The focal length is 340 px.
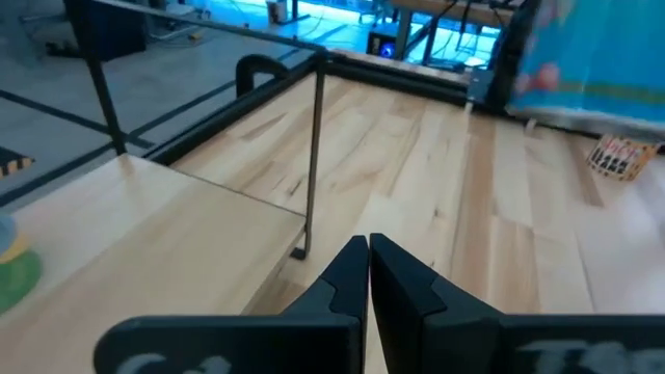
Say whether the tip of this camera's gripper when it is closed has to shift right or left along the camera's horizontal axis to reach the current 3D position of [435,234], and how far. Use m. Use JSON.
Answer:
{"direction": "right", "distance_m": 0.091}

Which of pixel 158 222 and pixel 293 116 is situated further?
pixel 293 116

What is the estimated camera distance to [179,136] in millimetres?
406

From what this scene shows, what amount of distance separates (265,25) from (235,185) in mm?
3805

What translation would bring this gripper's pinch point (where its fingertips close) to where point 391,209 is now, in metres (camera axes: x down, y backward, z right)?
(0.002, -0.256, 0.050)

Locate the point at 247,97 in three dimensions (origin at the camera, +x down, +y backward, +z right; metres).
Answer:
(-0.143, -0.515, -0.135)

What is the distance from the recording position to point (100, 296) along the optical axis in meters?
0.204

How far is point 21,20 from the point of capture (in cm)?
253.3

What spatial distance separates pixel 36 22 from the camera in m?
2.681

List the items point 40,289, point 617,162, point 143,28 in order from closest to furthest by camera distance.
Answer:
point 40,289 < point 617,162 < point 143,28

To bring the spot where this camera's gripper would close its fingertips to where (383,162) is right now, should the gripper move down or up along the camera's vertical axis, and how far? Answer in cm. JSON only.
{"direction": "up", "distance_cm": 5.5}

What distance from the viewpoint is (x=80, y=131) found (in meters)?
1.921

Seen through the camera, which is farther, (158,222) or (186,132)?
(186,132)

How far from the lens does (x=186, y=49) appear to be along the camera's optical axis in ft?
10.149

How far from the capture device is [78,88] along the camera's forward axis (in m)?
2.334

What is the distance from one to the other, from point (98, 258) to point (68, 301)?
34mm

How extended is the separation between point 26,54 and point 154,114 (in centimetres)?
151.1

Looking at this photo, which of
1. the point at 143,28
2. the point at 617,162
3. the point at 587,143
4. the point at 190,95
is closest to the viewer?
the point at 617,162

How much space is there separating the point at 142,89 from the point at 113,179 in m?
2.473

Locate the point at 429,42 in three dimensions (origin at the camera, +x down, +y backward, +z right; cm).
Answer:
(-123.6, -279.2, 78.2)

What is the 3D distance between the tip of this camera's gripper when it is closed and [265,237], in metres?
0.161

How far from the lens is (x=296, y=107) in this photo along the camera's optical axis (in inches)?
21.27

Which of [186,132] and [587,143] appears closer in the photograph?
[186,132]

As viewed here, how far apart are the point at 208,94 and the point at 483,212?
240.9cm

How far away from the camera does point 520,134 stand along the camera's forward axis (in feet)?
1.778

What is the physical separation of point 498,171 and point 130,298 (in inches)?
16.90

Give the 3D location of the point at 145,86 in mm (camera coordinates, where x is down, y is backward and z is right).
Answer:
(-747, -2407, -1369)
